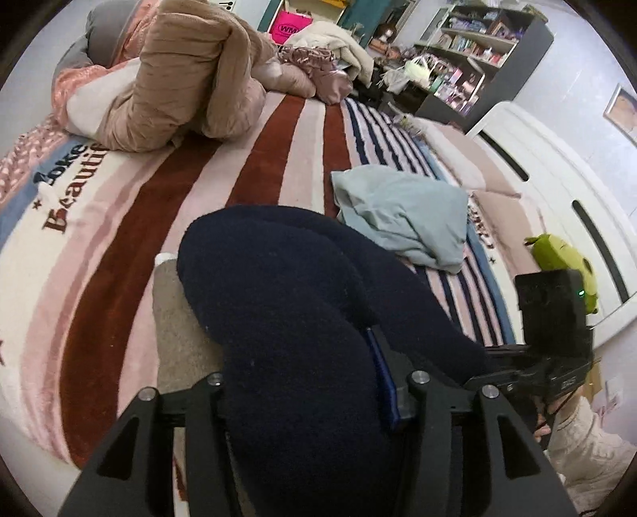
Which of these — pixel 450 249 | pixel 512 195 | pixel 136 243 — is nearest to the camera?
pixel 136 243

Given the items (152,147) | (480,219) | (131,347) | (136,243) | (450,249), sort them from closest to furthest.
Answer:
1. (131,347)
2. (136,243)
3. (152,147)
4. (450,249)
5. (480,219)

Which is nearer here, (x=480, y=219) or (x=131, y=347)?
(x=131, y=347)

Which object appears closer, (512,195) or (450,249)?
(450,249)

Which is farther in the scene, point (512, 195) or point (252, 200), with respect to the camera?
point (512, 195)

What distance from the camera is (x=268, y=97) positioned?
610 mm

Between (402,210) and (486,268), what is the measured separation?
38.9 cm

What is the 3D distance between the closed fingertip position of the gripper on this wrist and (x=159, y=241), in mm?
207

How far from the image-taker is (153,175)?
0.27 metres

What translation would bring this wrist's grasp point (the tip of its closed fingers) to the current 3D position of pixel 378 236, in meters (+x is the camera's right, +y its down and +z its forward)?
(0.092, -0.083, 0.230)

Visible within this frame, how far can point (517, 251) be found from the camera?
629mm

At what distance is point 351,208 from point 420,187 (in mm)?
157

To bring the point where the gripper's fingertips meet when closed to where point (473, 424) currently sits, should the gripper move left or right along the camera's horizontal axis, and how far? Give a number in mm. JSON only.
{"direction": "right", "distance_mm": 53}

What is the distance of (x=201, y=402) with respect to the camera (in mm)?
63

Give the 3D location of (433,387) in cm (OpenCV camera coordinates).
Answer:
(4.0, 4.2, 7.1)

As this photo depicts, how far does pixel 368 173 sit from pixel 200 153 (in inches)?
11.65

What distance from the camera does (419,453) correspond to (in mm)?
46

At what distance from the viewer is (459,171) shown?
909 mm

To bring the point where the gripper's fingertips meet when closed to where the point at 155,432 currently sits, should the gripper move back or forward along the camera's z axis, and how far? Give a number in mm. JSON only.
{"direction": "back", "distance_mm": 82}

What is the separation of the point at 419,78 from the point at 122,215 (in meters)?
1.96

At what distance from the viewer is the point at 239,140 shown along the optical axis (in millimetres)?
395

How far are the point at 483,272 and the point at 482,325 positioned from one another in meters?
0.20

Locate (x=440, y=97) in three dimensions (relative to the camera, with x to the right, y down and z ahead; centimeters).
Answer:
(79.5, -111.1, 113.5)

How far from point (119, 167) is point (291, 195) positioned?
0.28 m

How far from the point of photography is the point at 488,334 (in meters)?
0.40

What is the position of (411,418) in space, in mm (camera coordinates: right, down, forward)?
(30, 48, 63)

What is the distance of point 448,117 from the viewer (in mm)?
1213
